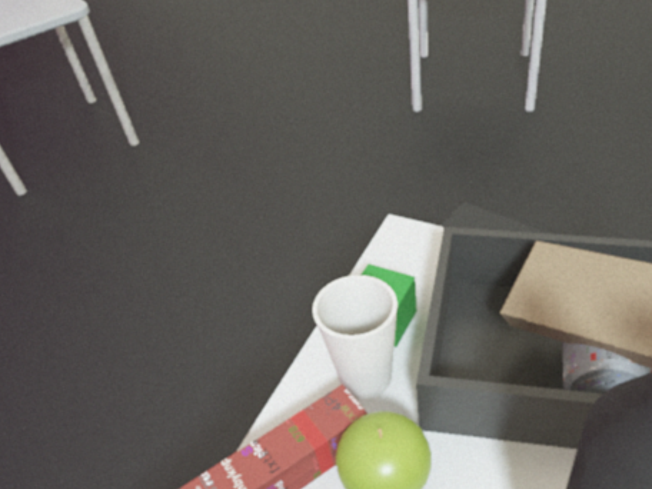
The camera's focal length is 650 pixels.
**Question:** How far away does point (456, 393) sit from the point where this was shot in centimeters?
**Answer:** 52.9

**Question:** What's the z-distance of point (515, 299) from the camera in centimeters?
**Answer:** 58.6

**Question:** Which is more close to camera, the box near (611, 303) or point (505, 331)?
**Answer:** box near (611, 303)

